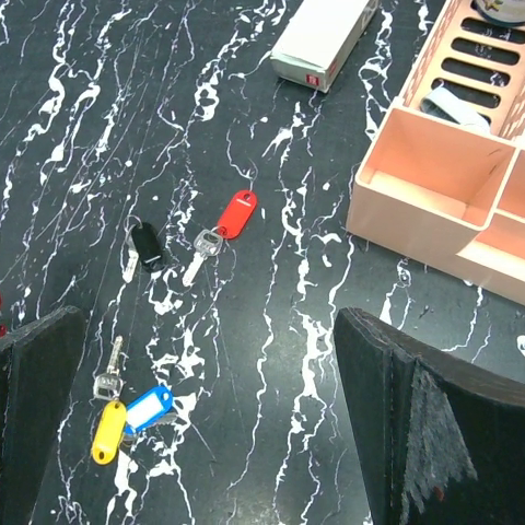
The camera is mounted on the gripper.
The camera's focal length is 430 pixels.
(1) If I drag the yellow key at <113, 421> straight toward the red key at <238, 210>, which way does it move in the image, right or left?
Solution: Right.
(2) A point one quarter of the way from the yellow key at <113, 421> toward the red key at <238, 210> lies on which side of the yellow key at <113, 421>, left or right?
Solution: Right.
